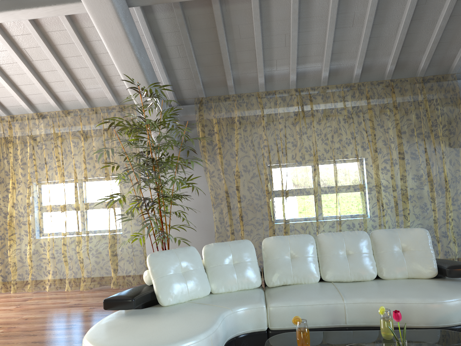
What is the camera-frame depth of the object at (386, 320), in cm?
235.1
